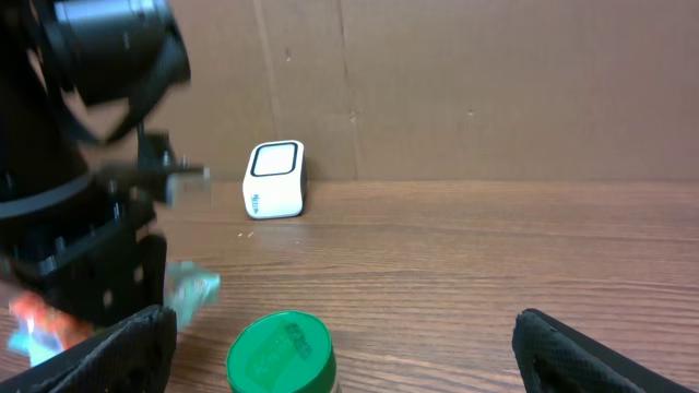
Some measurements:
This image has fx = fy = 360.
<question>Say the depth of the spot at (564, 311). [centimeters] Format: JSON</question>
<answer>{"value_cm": 32.5}</answer>
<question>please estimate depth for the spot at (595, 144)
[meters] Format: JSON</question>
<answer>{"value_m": 0.529}</answer>
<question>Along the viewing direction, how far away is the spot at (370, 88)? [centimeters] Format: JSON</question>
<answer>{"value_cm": 58.2}</answer>
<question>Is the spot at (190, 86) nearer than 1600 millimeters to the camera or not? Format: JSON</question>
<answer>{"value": true}</answer>
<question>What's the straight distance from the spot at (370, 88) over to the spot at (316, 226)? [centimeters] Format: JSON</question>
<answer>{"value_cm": 24.4}</answer>
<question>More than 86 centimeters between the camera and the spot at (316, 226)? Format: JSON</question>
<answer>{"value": false}</answer>
